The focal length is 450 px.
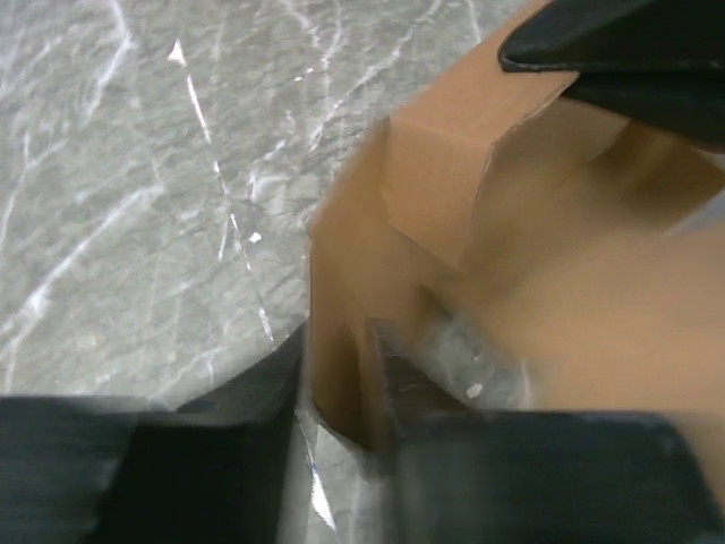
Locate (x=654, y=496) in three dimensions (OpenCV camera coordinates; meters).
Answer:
(0.020, 0.015, 0.030)

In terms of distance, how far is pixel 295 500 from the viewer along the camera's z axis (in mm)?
197

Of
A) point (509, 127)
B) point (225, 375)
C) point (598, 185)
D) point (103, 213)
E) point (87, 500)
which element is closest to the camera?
point (87, 500)

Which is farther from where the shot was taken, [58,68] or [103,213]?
[58,68]

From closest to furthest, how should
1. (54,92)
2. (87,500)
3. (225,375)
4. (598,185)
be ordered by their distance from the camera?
(87,500) < (225,375) < (598,185) < (54,92)

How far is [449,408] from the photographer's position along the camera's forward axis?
7.7 cm

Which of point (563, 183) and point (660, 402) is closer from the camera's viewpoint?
point (660, 402)

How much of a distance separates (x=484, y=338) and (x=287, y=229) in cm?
12.3

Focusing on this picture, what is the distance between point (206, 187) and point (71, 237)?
0.266 feet

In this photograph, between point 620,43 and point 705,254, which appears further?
point 705,254

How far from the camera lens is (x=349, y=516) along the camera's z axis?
0.640 ft

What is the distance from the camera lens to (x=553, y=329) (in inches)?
8.84

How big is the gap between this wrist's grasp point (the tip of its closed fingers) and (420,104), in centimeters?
7.6

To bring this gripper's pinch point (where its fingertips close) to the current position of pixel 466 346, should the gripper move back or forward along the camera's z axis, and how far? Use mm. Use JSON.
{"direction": "forward", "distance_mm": 74}

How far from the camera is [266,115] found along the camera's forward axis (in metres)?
0.285

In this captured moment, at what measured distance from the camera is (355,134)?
27.8 cm

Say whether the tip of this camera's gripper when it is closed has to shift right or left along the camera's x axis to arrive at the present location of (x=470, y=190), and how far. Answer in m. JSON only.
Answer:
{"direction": "right", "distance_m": 0.036}

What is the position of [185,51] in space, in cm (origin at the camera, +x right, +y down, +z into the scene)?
(-12.4, -15.7, 31.0)

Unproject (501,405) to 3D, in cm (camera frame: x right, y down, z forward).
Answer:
(2.5, 2.3, 7.8)

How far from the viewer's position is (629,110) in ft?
0.415

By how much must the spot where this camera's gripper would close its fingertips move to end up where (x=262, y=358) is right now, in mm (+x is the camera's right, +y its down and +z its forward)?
(-18, 2, -43)

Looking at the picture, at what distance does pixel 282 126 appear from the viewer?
28.2 cm

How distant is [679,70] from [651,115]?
17mm

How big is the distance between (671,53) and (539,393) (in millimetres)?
157

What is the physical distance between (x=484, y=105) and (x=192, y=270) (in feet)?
0.584

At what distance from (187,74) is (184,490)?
30.6 cm

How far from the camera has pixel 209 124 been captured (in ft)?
0.930
